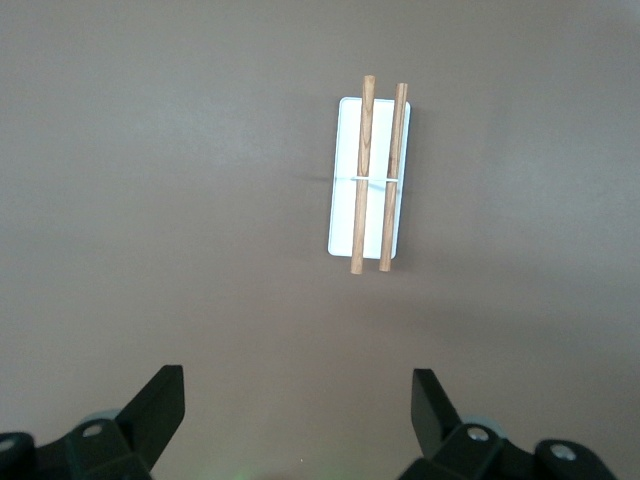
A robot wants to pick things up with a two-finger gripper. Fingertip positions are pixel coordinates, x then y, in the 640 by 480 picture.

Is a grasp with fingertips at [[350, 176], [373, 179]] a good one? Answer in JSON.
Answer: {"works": true}

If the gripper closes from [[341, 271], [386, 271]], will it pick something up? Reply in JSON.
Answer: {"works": false, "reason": "off_balance"}

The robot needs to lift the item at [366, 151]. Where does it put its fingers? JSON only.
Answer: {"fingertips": [[346, 178], [376, 180]]}

